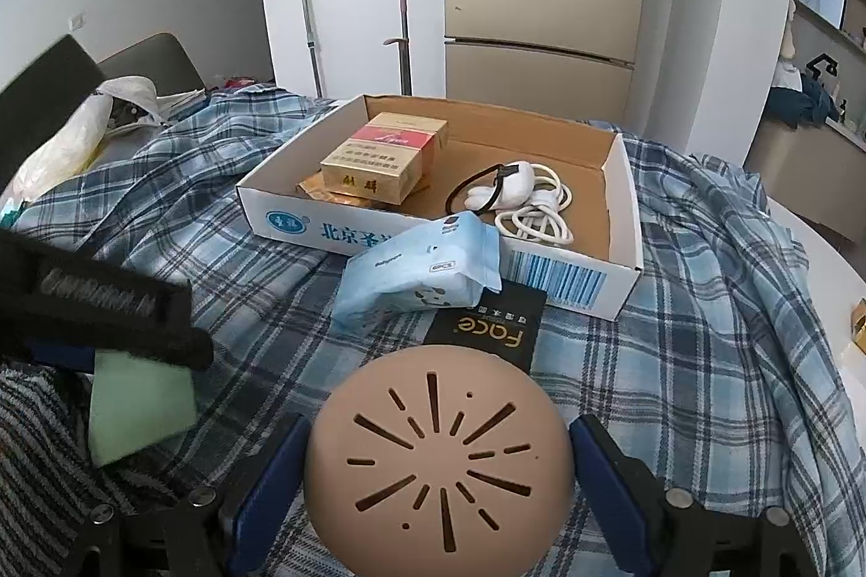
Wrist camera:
So to get the beige vented dome to the plaid cloth near (713, 378), are we moving it closer to the camera or farther from the camera? Format: JSON -> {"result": "farther"}
I need the blue tissue pack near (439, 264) at the cardboard box near (594, 276). Do I move it left or right in the picture? Format: JSON -> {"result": "right"}
To get the plaid cloth near (713, 378) over to the blue tissue pack, would it have to go right or left in the image? Format: JSON -> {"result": "left"}
Toward which side of the frame must the beige vented dome be moved to get to the plaid cloth near (713, 378)? Say left or right. Format: JSON -> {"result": "right"}
On the screen, which way vertically is the cardboard box near (594, 276) from the plaid cloth near (713, 378)? Up or down? Format: JSON -> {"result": "up"}
